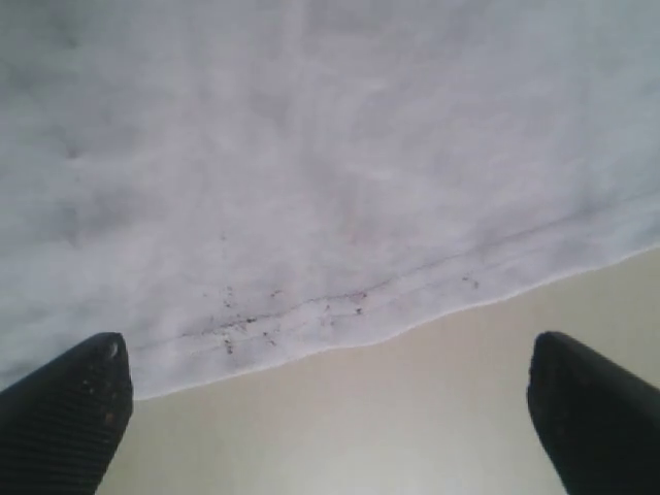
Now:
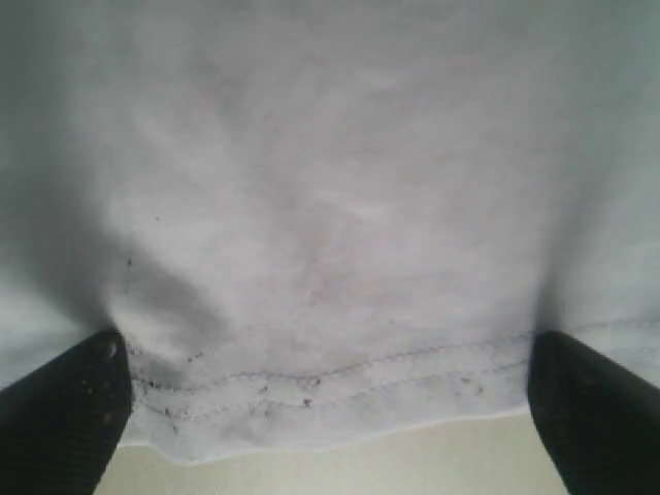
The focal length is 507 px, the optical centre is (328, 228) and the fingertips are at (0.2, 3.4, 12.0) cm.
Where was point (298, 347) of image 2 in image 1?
[347, 274]
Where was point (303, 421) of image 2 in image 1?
[358, 323]
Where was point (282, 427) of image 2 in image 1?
[344, 330]
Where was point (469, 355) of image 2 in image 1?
[466, 261]
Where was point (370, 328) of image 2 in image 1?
[395, 253]
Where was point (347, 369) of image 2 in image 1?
[383, 284]
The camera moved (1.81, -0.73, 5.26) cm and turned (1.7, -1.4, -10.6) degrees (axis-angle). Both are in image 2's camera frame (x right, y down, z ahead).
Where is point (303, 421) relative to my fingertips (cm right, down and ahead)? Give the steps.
Match in image 1: (358, 323)
Lens distortion: small
Corrected for the turn = (358, 323) rotated by (-1.7, 1.4, 10.6) degrees = (351, 344)
Parallax in y = 344 - 421 = -77 px
Pixels from centre = 344 - 228 = 116 px
Depth = (focal length × move down - pixels from centre × move ahead) / parallax = (507 × (-0.73) - 116 × 5.26) / (-77) = (-370.11 - 610.16) / (-77) = -980.27 / (-77) = 12.7 cm
Right of the camera = (x - centre x) × depth / focal length = (303 - 328) × 12.7 / 507 = -0.6 cm
Down from the camera = (y - centre y) × depth / focal length = (421 - 228) × 12.7 / 507 = 4.8 cm
From the fingertips = (right, down, depth) - fingertips = (-0.6, 4.8, 12.7) - (0.2, 3.4, 12.0) = (-0.8, 1.4, 0.7) cm
Between the fingers? maybe
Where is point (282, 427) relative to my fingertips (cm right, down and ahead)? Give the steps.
Match in image 1: (344, 330)
Lens distortion: small
Corrected for the turn = (344, 330) rotated by (-1.7, 1.4, 10.6) degrees = (336, 348)
Parallax in y = 348 - 427 = -79 px
Pixels from centre = 348 - 228 = 120 px
Depth = (focal length × move down - pixels from centre × move ahead) / parallax = (507 × (-0.73) - 120 × 5.26) / (-79) = (-370.11 - 631.2) / (-79) = -1001.31 / (-79) = 12.7 cm
Right of the camera = (x - centre x) × depth / focal length = (282 - 328) × 12.7 / 507 = -1.2 cm
Down from the camera = (y - centre y) × depth / focal length = (427 - 228) × 12.7 / 507 = 5.0 cm
From the fingertips = (right, down, depth) - fingertips = (-1.2, 5.0, 12.7) - (0.2, 3.4, 12.0) = (-1.4, 1.6, 0.7) cm
Between the fingers? maybe
